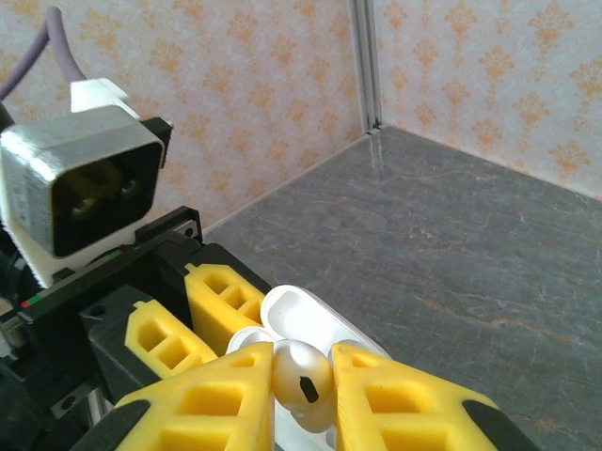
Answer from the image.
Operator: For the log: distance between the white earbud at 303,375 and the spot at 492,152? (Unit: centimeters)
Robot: Roughly 71.0 cm in a straight line.
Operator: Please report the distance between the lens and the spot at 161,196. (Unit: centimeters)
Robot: 69.0 cm, roughly.
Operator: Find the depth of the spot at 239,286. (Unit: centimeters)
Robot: 16.1 cm, roughly.
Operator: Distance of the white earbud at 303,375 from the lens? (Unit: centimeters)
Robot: Its depth is about 8.2 cm.
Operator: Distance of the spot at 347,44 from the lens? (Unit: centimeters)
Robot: About 78.2 cm.
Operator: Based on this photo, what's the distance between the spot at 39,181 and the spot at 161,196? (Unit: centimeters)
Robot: It's about 62.0 cm.
